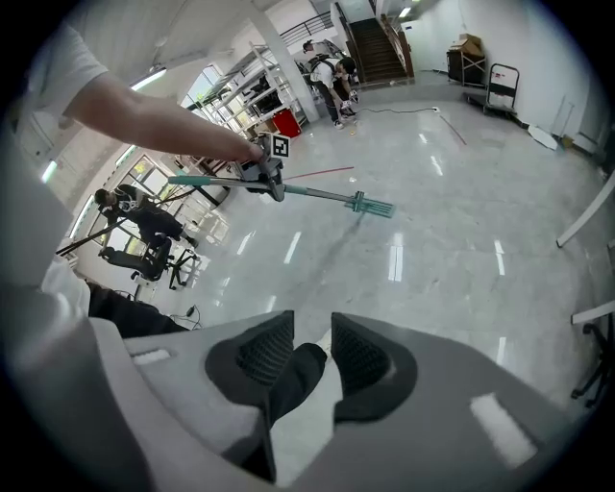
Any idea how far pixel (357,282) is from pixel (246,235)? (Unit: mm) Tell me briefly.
The distance separating pixel (357,282) and pixel (246,235) is roughly 1073 mm.

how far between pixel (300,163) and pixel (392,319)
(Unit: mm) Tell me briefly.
A straight line from pixel (300,163) to pixel (392,319) would be 1716 mm long.

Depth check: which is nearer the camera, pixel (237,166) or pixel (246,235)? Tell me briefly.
The nearer to the camera, of pixel (237,166) and pixel (246,235), is pixel (237,166).

